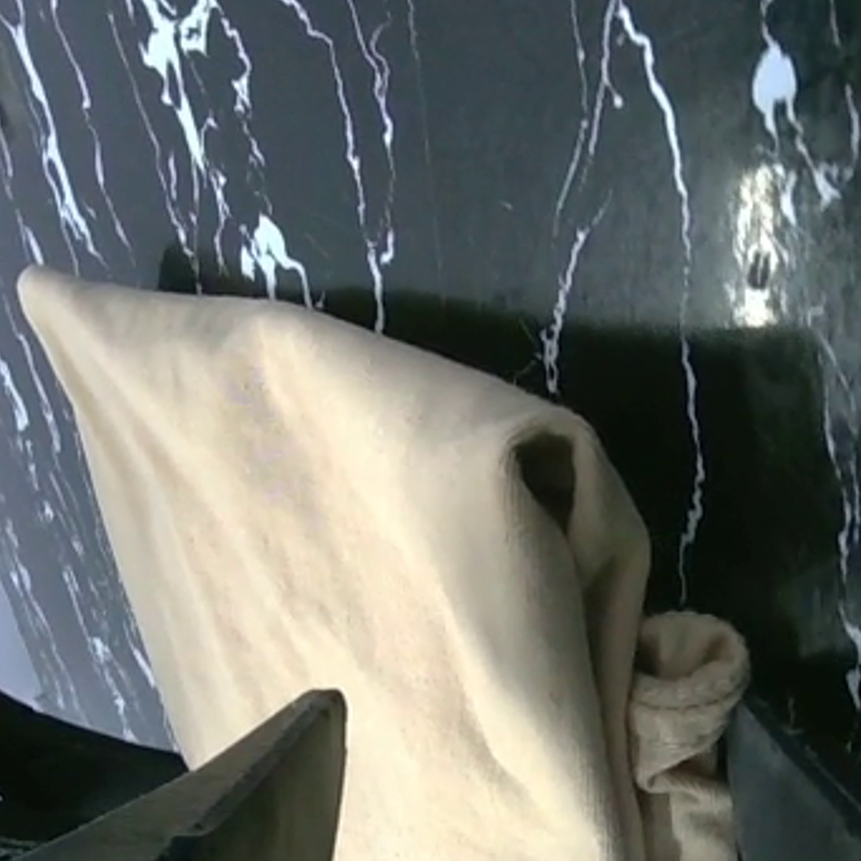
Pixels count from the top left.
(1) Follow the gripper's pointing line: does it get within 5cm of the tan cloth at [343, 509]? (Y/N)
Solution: Y.
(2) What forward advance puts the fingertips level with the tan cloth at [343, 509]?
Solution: 4.8cm.
